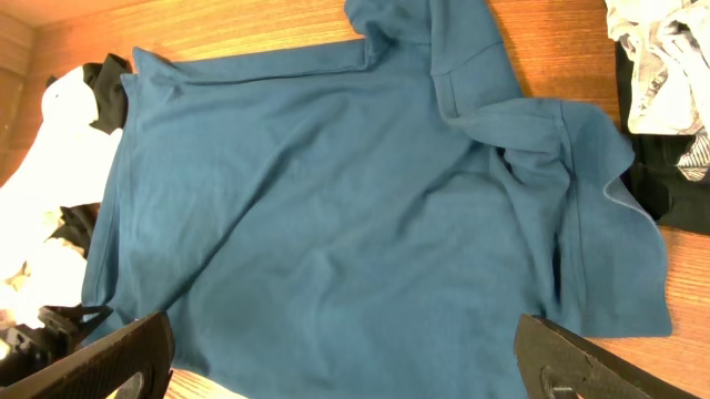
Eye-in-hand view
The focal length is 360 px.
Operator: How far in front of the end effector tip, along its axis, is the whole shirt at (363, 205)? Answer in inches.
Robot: That'd be 11.6in.
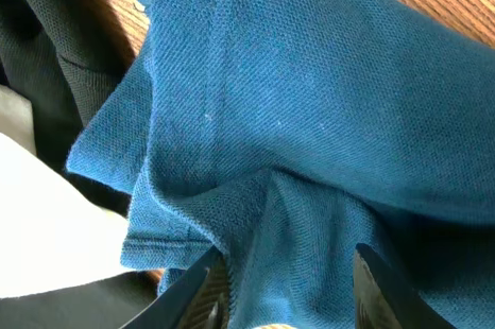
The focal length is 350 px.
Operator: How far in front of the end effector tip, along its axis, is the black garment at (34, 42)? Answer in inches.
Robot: That'd be 2.2in.
